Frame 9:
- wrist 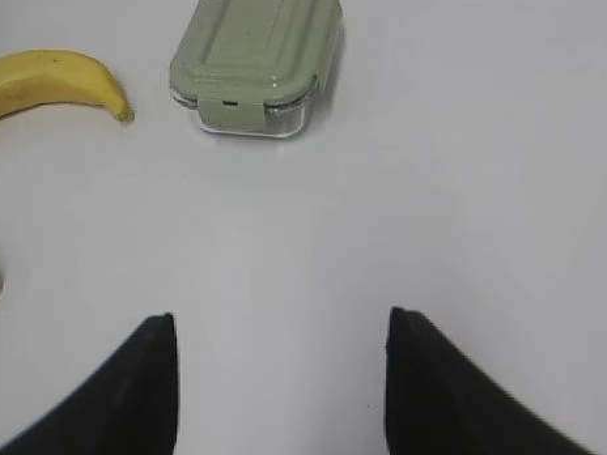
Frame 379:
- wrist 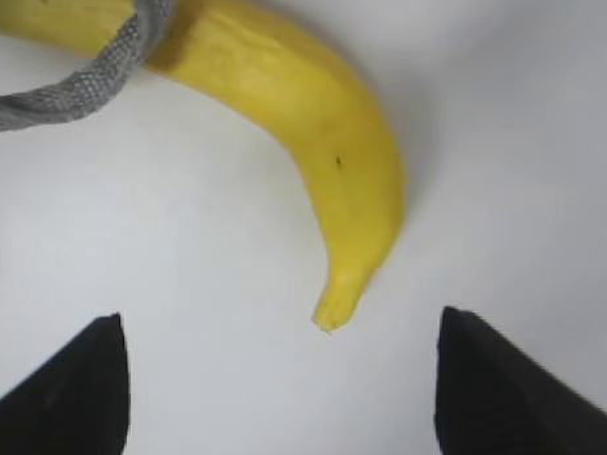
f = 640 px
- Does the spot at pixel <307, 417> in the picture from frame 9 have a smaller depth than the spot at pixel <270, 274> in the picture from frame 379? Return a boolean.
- False
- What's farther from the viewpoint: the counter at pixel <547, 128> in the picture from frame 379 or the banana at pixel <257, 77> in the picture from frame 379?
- The counter
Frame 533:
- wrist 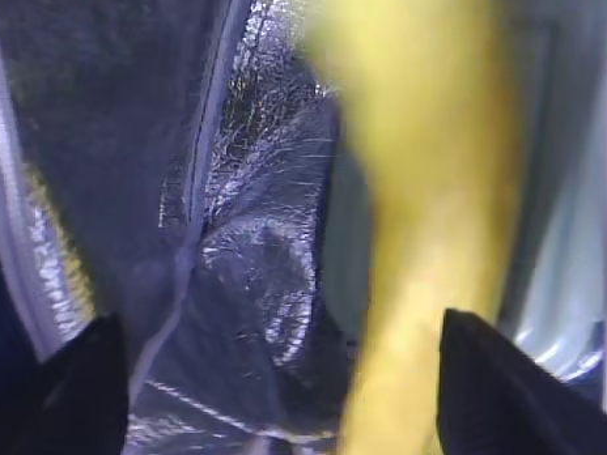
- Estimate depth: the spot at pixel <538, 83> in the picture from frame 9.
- 0.477m
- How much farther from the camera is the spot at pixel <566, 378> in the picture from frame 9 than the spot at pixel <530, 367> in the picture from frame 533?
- 0.252m
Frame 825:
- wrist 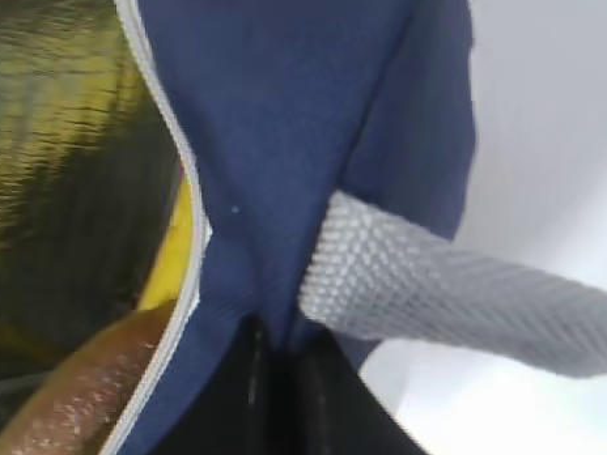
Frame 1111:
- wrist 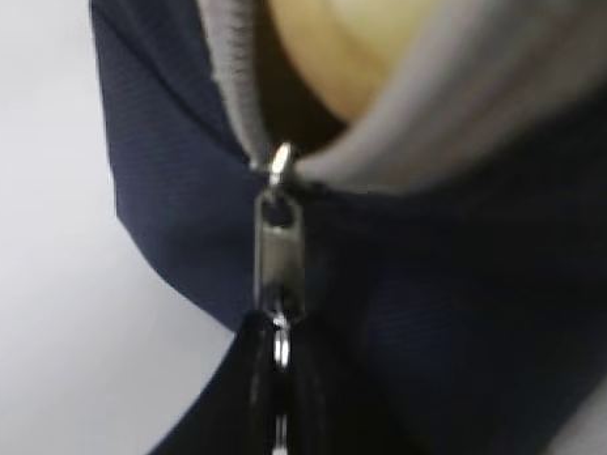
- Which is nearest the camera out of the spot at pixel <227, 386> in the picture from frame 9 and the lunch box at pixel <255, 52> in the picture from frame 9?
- The spot at pixel <227, 386> in the picture from frame 9
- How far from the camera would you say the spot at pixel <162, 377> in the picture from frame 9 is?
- 0.105m
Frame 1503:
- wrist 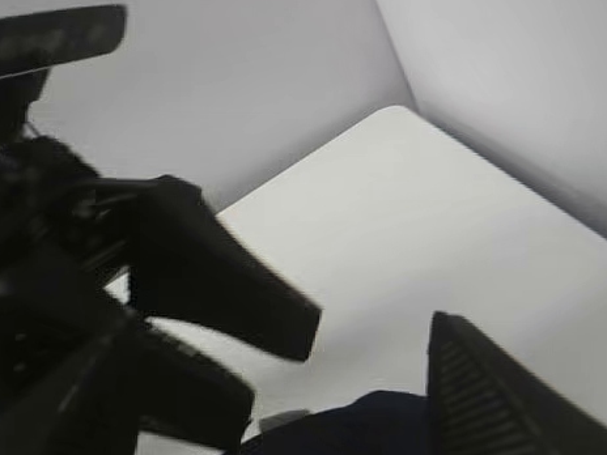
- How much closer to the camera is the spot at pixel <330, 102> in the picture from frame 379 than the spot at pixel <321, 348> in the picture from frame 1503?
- 0.321m
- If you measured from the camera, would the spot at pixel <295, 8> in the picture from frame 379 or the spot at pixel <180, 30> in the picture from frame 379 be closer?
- The spot at pixel <180, 30> in the picture from frame 379
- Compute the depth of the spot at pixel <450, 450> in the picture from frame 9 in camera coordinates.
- 0.085m
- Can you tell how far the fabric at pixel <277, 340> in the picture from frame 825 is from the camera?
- 0.106m
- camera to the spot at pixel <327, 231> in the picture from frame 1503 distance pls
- 0.659m
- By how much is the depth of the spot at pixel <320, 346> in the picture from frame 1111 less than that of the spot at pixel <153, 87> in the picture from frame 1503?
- 0.610m
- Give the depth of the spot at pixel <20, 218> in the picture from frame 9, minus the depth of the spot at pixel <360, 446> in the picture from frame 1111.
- 0.367m
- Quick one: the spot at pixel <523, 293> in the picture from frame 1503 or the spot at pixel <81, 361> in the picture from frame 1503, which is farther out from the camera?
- The spot at pixel <523, 293> in the picture from frame 1503
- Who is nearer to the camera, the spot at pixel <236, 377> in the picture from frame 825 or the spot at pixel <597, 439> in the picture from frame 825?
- The spot at pixel <236, 377> in the picture from frame 825
